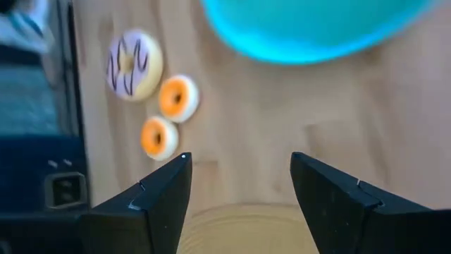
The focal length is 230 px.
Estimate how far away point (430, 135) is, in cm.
14.7
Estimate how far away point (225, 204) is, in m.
0.221
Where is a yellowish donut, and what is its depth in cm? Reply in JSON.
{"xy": [135, 56], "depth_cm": 25.4}
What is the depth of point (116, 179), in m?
0.305
